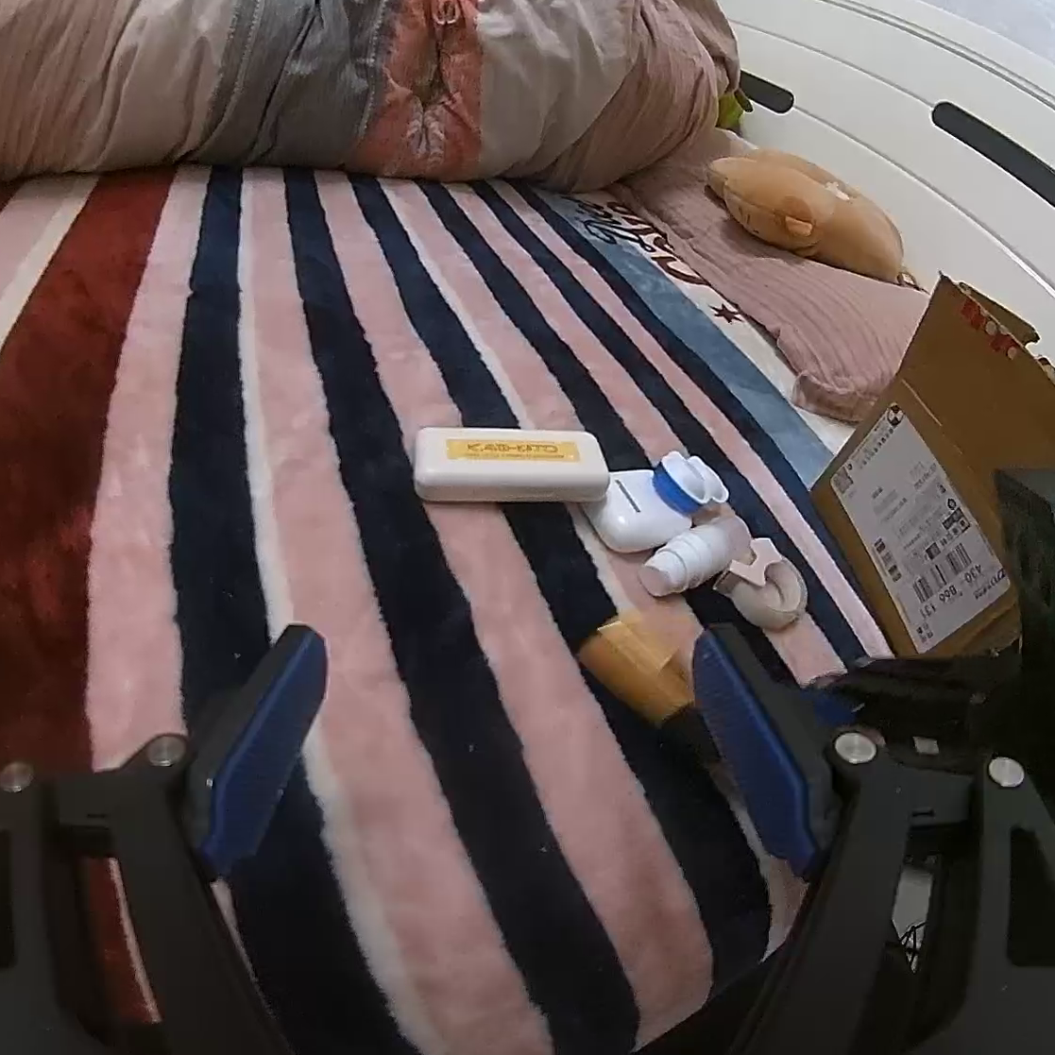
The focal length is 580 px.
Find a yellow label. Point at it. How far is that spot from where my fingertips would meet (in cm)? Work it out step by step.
Where the fingertips would meet: at (508, 626), depth ≈ 13.1 cm
Yellow label: at (513, 449), depth ≈ 25.1 cm
Ahead = object depth - fingertip depth = 25.1 - 13.1 = 12.0 cm
Right of the fingertips ≈ 0.2 cm
Down from the fingertips ≈ -4.7 cm
Total distance = √(ahead² + right² + down²) = √(12.0² + 0.2² + (-4.7)²) = 12.9 cm
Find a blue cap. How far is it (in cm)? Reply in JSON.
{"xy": [669, 484], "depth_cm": 26.6}
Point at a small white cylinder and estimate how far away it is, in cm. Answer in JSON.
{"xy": [689, 566], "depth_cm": 24.6}
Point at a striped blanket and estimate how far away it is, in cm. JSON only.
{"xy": [136, 452], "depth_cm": 20.3}
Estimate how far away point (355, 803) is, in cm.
14.5
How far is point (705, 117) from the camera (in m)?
0.593
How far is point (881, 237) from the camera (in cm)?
57.1
